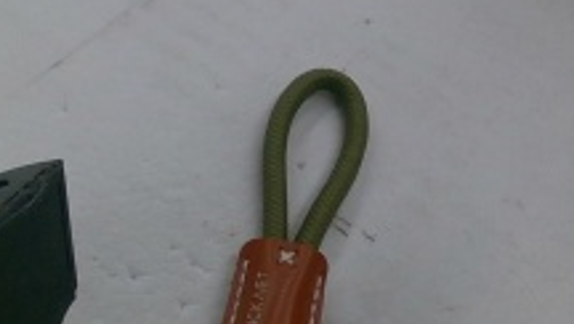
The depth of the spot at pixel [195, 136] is 176 millimetres.
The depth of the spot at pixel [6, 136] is 165 millimetres.
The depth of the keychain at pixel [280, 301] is 142 millimetres.
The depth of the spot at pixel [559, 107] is 210 millimetres.
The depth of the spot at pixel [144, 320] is 147 millimetres.
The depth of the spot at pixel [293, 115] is 183 millimetres.
